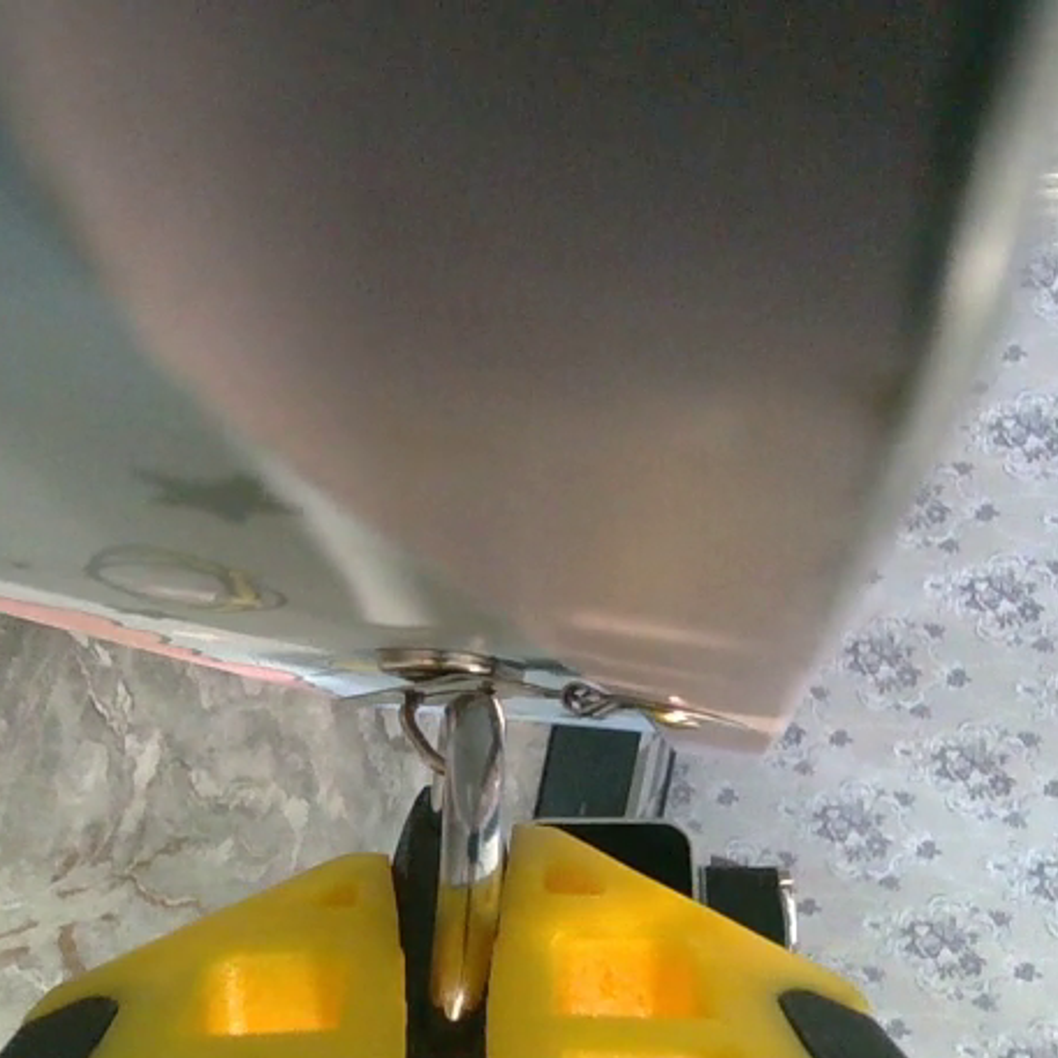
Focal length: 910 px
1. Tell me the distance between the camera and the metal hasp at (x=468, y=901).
73 mm
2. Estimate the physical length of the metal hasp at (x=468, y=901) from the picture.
26 mm
